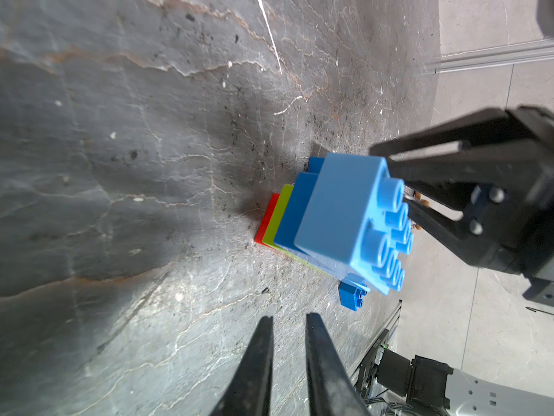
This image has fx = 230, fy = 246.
### Can you tell me the distance from the gripper's fingers to the small blue square lego at (351, 293)?
18.9 centimeters

